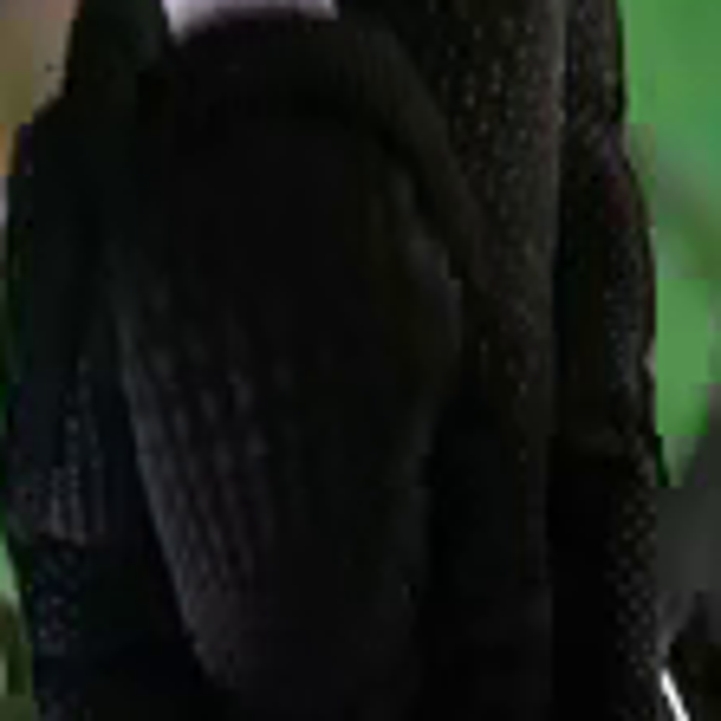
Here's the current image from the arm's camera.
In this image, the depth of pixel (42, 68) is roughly 34 centimeters.
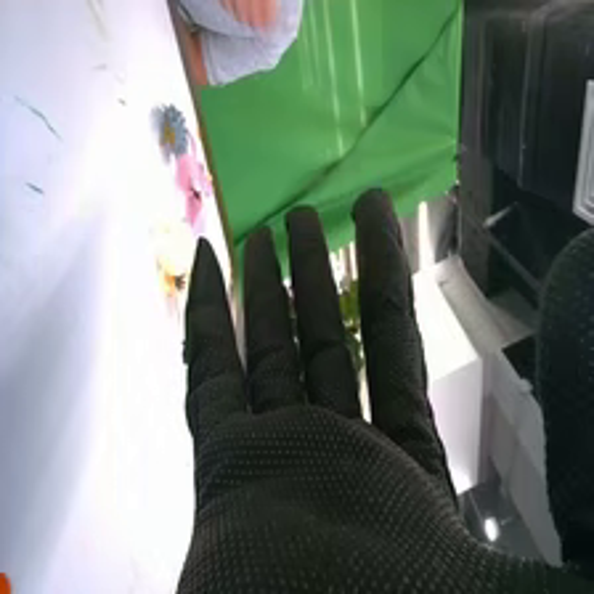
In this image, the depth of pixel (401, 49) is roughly 129 centimeters.
